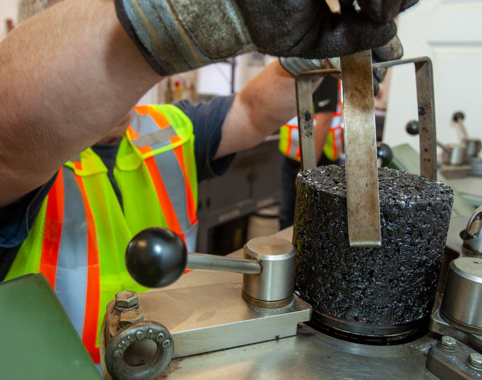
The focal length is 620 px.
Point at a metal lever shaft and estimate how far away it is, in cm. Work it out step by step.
Pixel: (222, 264)
Edges: (188, 260), (260, 267)
Size in pixels = √((260 − 188)² + (267 − 260)²) = 72 px
True size ≈ 7.0 cm
Distance = focal length × true size / size in pixels = 620 × 7.0 / 72 = 60.3 cm
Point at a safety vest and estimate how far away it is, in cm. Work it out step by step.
Pixel: (101, 222)
Edges: (57, 295), (184, 114)
Size in pixels = √((184 − 57)² + (295 − 114)²) = 221 px
True size ≈ 36.0 cm
Distance = focal length × true size / size in pixels = 620 × 36.0 / 221 = 101.0 cm
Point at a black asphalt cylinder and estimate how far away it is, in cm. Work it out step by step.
Pixel: (369, 271)
Edges: (362, 335), (378, 168)
Size in pixels = √((378 − 362)² + (335 − 168)²) = 168 px
True size ≈ 17.5 cm
Distance = focal length × true size / size in pixels = 620 × 17.5 / 168 = 64.6 cm
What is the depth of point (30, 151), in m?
0.679
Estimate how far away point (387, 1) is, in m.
0.569
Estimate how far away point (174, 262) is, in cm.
54.7
